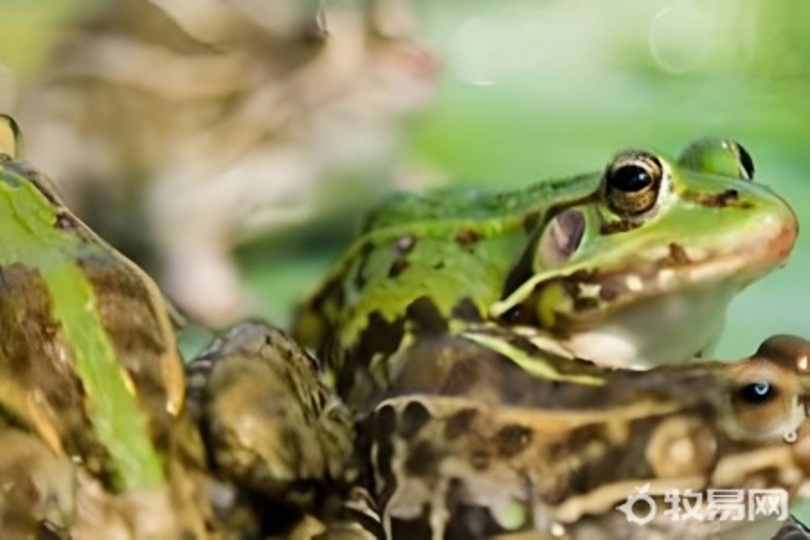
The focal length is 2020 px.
the green frog @ (557, 265) camera depth: 26.7 centimetres
depth to the surface at (546, 458): 23.5 centimetres
depth at the surface at (596, 285): 26.5 centimetres
distance from the green frog @ (557, 265) to the surface at (481, 443): 3.5 centimetres
distance from the surface at (546, 458) to the surface at (596, 285): 3.7 centimetres
camera-to-surface at (611, 191) distance: 26.5 centimetres
